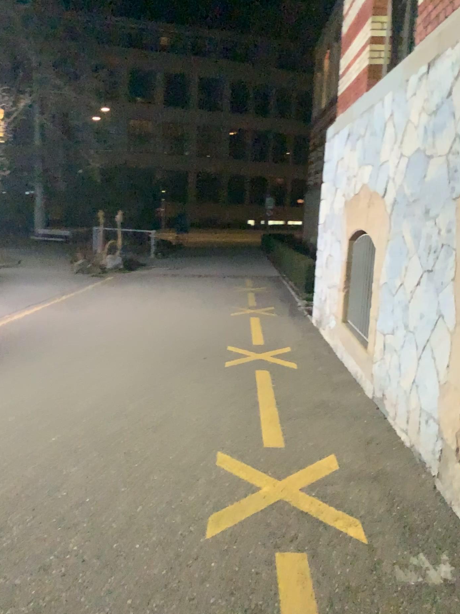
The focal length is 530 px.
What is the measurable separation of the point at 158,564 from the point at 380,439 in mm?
1965

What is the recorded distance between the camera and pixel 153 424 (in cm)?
405

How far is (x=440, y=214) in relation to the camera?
10.4 feet

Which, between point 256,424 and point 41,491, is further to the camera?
point 256,424

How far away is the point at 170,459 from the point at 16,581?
1.30 meters

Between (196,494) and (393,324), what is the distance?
2.17m

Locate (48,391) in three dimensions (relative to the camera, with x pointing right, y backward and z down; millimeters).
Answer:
(-1620, -4734, 756)

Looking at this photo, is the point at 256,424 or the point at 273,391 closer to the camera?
the point at 256,424

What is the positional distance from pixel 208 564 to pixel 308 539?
515 mm

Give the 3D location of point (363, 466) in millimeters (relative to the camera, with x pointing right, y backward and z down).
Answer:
(846, -3359, 1013)

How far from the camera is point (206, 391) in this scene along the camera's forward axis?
15.8 ft

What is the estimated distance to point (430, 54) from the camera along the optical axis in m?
3.56

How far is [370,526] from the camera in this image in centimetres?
271

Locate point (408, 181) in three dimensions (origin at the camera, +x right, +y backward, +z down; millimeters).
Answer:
(1309, -3865, -919)

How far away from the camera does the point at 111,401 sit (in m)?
4.52

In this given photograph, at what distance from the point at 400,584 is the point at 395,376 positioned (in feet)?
6.73

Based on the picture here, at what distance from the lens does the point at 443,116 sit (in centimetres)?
323

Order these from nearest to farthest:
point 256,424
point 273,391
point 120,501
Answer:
point 120,501, point 256,424, point 273,391

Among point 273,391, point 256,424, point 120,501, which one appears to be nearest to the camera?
point 120,501

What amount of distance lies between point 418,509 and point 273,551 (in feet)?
2.93

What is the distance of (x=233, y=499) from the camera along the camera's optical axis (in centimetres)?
295

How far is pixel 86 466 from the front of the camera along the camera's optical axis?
333 centimetres
